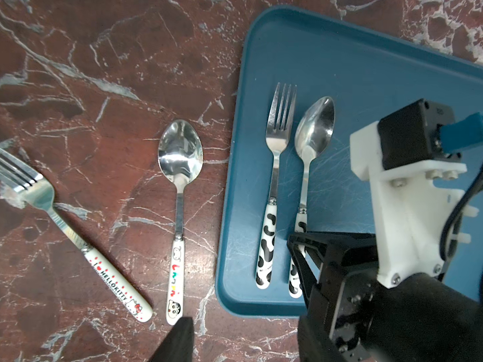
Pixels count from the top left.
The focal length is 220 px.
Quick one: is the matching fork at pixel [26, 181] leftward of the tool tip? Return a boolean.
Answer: True
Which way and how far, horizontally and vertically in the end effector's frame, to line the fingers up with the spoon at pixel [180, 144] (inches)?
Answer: Left: 2.0 inches / up: 1.7 inches.
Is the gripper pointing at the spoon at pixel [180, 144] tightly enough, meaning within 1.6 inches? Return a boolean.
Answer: False
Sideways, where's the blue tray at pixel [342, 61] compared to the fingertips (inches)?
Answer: Right: 3.6 inches.
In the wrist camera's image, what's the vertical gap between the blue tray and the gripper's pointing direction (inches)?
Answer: Up: 4.0 inches.
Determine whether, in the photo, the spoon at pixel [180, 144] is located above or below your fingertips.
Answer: Above.
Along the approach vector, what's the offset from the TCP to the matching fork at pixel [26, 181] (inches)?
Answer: 4.1 inches.
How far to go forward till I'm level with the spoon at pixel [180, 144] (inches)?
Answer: 4.6 inches.
